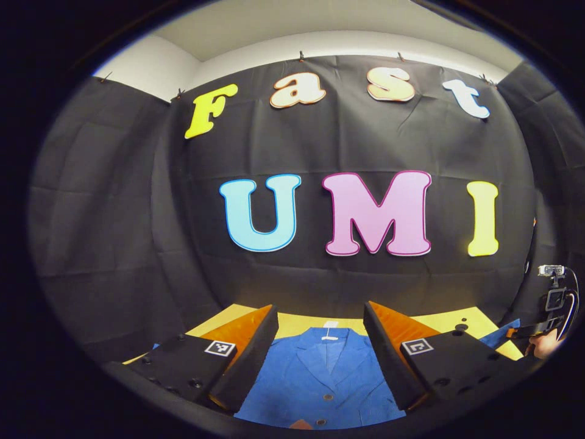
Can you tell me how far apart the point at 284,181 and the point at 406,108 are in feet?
1.802

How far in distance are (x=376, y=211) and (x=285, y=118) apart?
0.528m

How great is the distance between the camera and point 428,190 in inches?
20.27

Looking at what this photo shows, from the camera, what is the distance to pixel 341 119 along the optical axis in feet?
1.917

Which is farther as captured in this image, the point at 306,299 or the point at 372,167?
the point at 306,299

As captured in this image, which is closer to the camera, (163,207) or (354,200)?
(354,200)

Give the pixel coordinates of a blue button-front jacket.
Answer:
[319,377]

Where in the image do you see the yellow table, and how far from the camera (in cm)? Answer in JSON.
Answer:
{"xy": [295, 327], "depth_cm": 67.6}

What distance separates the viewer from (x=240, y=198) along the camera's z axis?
29.86 inches

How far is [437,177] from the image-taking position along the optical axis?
19.63 inches

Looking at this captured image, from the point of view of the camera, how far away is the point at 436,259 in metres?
0.523

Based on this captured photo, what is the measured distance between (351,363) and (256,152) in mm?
881

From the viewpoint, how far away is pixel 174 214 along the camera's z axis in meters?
0.891

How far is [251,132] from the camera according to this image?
28.35 inches

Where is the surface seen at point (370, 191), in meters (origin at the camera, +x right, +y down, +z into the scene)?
(0.249, -0.104, 0.588)

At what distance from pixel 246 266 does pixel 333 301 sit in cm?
39.5

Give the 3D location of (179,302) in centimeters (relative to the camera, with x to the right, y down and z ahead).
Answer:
(-65.5, 51.1, 86.8)

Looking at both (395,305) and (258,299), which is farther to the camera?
(258,299)

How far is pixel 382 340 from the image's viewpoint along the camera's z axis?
8.0 cm
